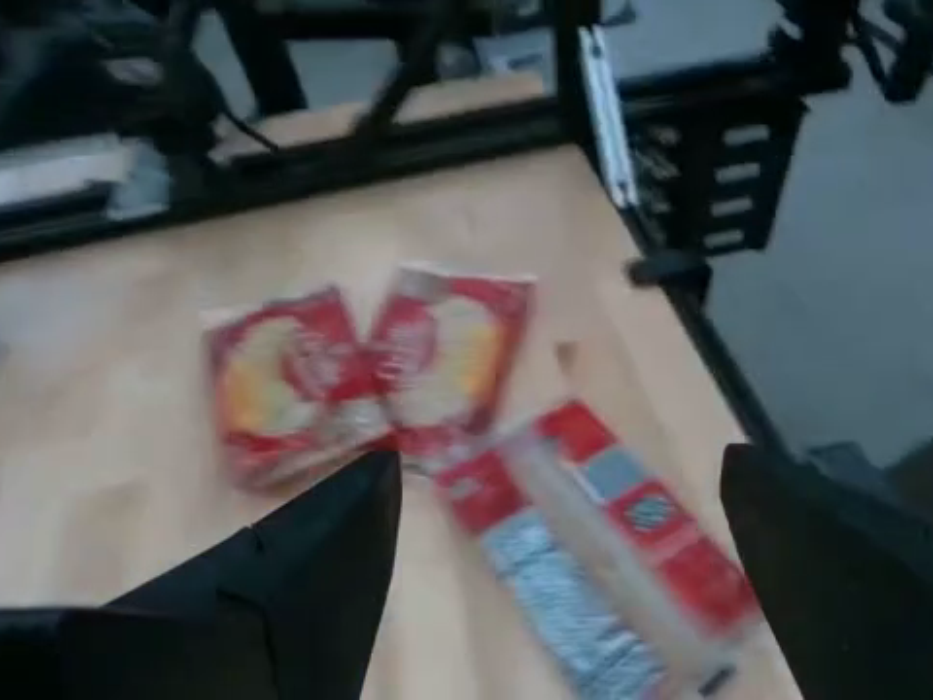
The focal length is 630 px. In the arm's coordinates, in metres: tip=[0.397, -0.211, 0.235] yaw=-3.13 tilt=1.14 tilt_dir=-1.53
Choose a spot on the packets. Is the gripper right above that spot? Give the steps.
Packets: at (455, 350)
Going straight down, the gripper lands: below the image
Offset right in the image: about -0.053 m
Offset up in the image: about 0.245 m
Image right, in the arm's axes = (cos(yaw), sin(yaw)) = (cos(-3.13), sin(-3.13)) = (-1.000, -0.012)
Image up, in the arm's axes = (-sin(yaw), cos(yaw)) = (0.012, -1.000)
Move = offset right * image right + offset up * image up = -0.053 * (-1.000, -0.012) + 0.245 * (0.012, -1.000) = (0.056, -0.244) m
Target = tip + move = (0.397, -0.211) + (0.056, -0.244) = (0.453, -0.455) m
Length of the move = sqrt(0.056^2 + (-0.244)^2) = 0.250 m
Lined up (within 0.02 m)? 0.250 >= 0.02, so no
